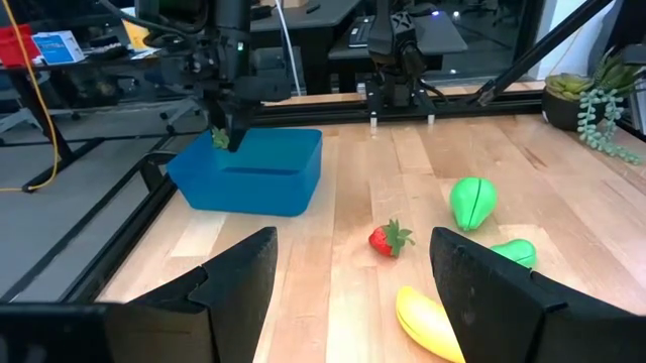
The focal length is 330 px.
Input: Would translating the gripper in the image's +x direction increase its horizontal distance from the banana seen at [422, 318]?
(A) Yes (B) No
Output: B
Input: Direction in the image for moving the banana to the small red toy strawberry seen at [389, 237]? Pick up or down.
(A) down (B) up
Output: B
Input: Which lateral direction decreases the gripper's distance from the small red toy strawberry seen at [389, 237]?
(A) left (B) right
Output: B
